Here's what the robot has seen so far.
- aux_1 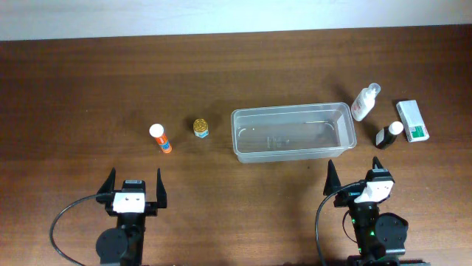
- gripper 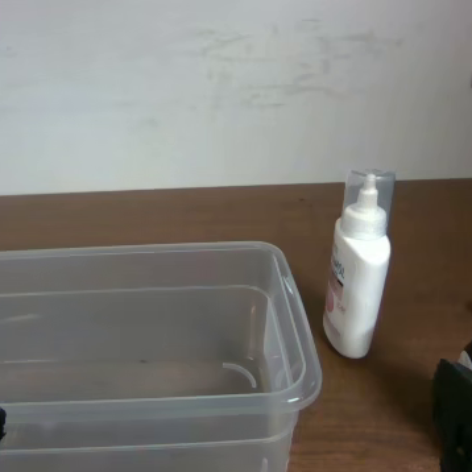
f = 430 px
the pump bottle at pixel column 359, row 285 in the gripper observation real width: 4 cm
